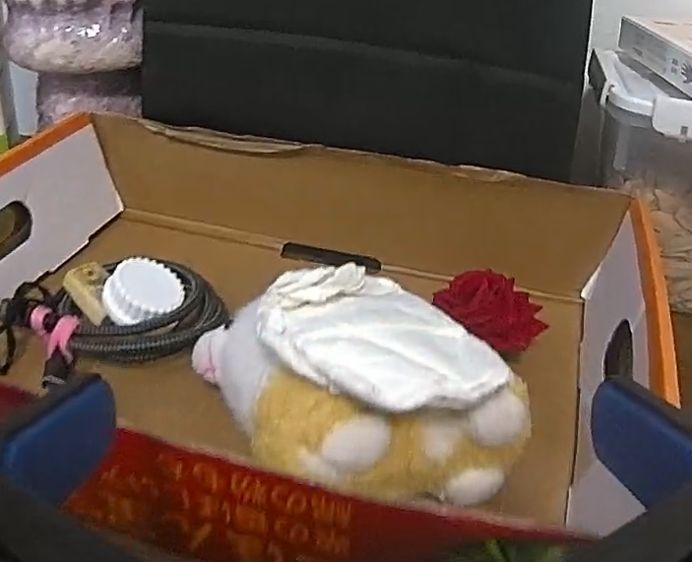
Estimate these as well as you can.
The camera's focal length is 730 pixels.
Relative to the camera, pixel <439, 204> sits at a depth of 38.0 centimetres.
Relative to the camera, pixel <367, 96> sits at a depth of 37.5 centimetres.
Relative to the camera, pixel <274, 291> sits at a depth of 26.8 centimetres.
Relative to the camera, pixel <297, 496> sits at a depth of 19.1 centimetres.
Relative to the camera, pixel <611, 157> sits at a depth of 35.1 centimetres.
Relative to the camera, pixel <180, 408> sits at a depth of 30.3 centimetres.
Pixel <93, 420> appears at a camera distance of 12.0 centimetres.
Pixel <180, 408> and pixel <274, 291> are 7.6 centimetres apart.
